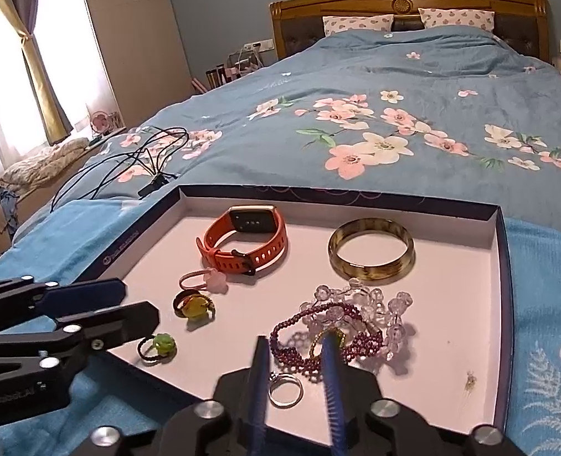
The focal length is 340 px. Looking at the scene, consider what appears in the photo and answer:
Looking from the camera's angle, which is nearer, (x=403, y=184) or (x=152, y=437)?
(x=152, y=437)

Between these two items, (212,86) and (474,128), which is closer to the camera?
(474,128)

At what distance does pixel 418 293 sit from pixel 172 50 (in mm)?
2990

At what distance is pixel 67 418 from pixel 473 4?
2.257 m

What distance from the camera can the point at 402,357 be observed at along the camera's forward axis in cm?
16.6

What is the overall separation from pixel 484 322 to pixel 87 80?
284.5 centimetres

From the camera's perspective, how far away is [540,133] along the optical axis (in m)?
0.597

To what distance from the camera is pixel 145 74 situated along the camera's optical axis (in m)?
2.359

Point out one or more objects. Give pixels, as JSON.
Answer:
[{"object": "silver ring", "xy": [286, 390]}]

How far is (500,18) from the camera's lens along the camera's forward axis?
1.351 meters

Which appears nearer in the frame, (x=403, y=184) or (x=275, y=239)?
(x=275, y=239)

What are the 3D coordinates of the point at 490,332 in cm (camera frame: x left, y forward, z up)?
(-12.1, 16.2, -5.7)

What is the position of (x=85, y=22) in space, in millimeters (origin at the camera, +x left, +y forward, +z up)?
(1411, 1839, 1529)

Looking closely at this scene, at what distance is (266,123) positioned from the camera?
0.669m

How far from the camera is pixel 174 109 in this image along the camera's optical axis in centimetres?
124.1

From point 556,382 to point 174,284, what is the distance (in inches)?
10.70

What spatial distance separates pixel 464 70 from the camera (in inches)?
46.78

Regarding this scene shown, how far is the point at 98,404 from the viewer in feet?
0.578
